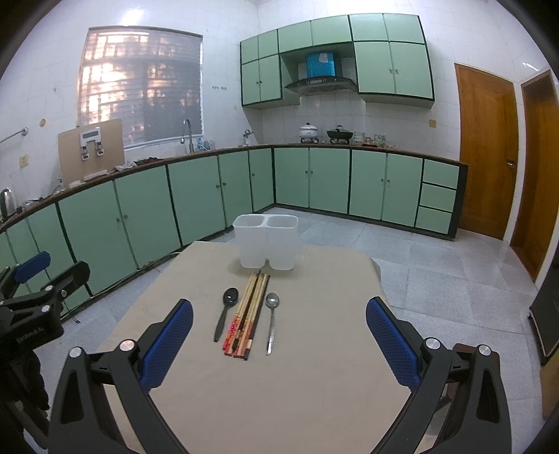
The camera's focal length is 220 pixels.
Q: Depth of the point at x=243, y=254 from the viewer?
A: approx. 20.7 inches
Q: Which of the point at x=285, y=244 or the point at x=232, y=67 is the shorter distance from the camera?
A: the point at x=285, y=244
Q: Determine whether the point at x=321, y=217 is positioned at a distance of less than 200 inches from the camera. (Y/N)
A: Y
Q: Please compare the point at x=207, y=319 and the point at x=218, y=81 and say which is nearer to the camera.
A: the point at x=207, y=319
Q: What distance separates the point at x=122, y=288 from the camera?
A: approx. 46.8 inches
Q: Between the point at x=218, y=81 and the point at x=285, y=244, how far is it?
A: approx. 101.4 inches
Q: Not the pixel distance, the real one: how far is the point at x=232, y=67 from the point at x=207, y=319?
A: approx. 117.2 inches
